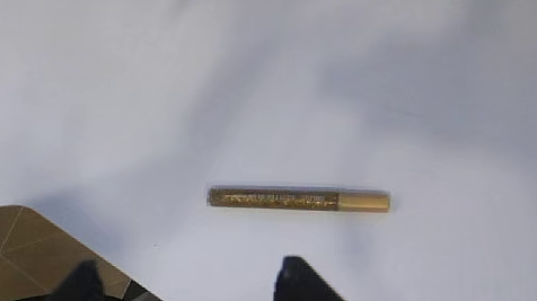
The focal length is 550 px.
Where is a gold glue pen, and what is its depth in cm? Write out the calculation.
Pixel: (222, 196)
Edge pixels: (208, 196), (389, 203)
Size in the image = √((389 − 208)² + (203 − 196)²) = 181 px
Real size ≈ 13.0 cm
Depth = focal length × real size / size in the image = 550 × 13.0 / 181 = 39.5 cm
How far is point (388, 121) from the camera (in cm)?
38.8
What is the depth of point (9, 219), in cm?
147.7
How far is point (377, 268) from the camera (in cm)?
38.1
